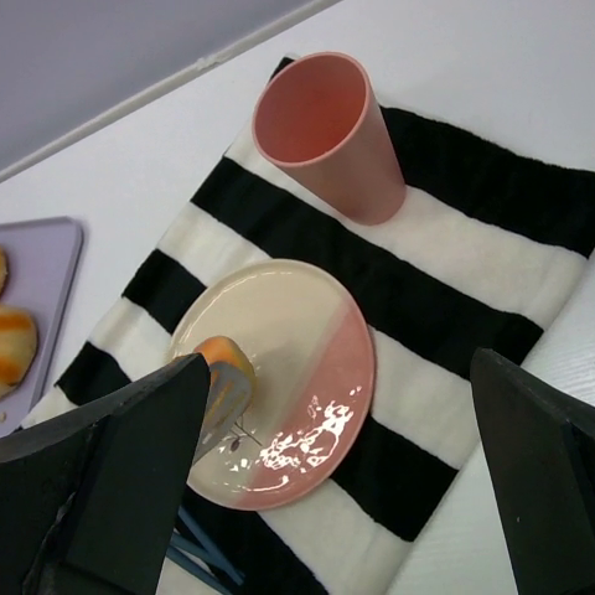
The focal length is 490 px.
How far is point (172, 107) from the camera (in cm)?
58.4
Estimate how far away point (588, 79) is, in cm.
39.2
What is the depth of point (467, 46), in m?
0.447
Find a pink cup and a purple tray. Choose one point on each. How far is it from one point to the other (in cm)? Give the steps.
Pink cup: pixel (319, 127), depth ≈ 37.7 cm
Purple tray: pixel (44, 248), depth ≈ 59.5 cm
Difference across the image ≈ 36.1 cm
Depth difference = 59.5 - 37.7 = 21.8 cm
Straight-line distance = sqrt(difference across the image^2 + depth difference^2) = sqrt(36.1^2 + 21.8^2) = 42.2 cm
